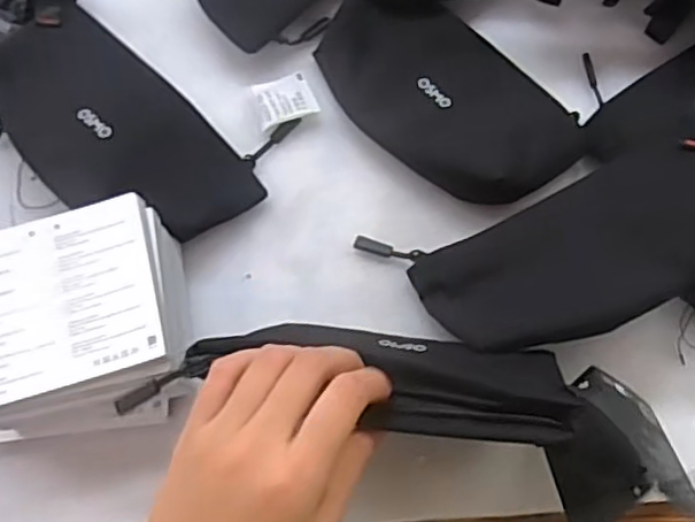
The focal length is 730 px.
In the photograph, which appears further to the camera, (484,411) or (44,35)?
(44,35)

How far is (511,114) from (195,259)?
215 millimetres

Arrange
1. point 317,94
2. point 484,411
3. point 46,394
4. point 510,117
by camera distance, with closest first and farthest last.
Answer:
point 484,411 → point 46,394 → point 510,117 → point 317,94

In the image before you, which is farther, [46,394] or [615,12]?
[615,12]

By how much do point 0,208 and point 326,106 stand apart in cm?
21.4

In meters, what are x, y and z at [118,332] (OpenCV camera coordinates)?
(-0.114, 0.035, 0.391)

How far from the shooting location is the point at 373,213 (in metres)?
0.46

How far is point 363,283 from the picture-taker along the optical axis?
1.481ft

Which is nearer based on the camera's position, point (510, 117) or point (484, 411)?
point (484, 411)

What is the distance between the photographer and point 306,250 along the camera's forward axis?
46.1cm

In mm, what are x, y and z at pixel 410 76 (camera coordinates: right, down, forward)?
(42, -121, 465)

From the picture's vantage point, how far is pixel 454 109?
45.7 cm

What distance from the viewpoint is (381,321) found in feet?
1.45

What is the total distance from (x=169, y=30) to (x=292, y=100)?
116 mm

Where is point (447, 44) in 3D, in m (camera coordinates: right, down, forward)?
(0.067, -0.145, 0.471)

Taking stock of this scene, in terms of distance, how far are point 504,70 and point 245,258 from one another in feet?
0.68

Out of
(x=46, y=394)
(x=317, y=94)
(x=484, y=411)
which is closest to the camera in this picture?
(x=484, y=411)

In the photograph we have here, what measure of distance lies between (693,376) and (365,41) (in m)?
0.29

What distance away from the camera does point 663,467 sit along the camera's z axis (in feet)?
1.15

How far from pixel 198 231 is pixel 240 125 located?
0.08 metres

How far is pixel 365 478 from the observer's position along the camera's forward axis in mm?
425

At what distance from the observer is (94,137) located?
0.45 meters

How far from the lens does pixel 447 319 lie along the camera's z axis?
427 millimetres
